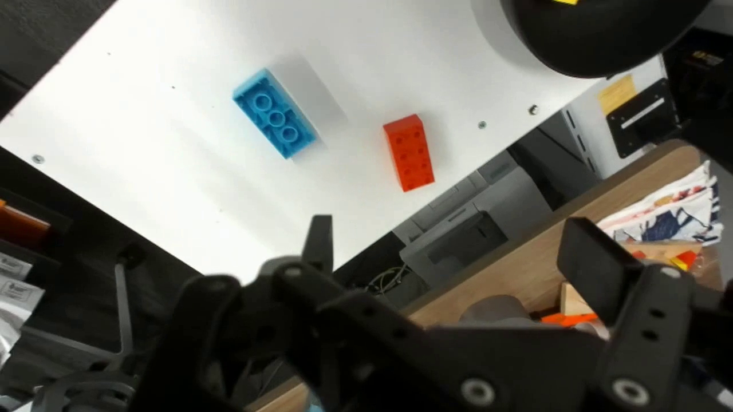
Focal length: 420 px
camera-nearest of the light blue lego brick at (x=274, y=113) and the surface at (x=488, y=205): light blue lego brick at (x=274, y=113)
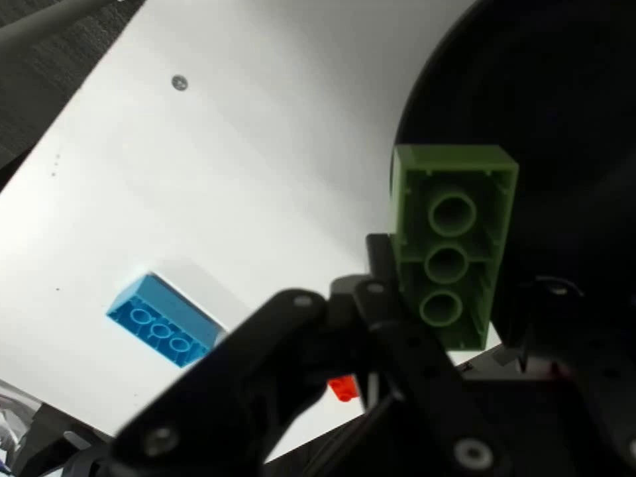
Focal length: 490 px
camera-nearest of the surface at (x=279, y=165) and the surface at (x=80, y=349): surface at (x=279, y=165)
